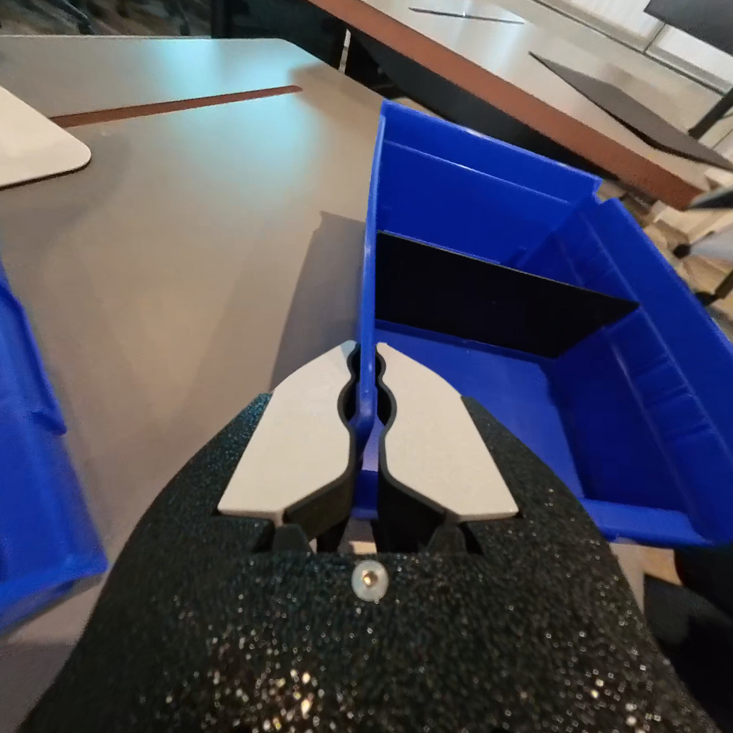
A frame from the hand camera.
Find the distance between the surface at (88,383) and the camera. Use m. about 0.172m
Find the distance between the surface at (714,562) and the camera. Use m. about 0.219m
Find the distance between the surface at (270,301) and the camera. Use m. about 0.238m
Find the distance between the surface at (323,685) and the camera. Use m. about 0.040m
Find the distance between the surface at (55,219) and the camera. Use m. about 0.225m
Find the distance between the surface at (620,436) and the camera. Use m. about 0.210m
